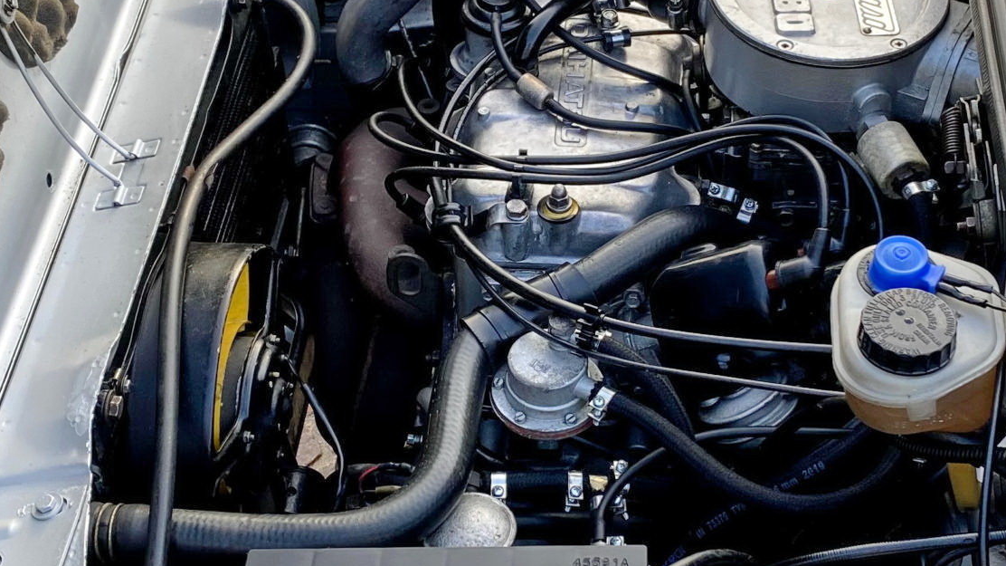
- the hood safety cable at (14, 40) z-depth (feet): 4.1
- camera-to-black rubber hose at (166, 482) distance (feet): 3.8
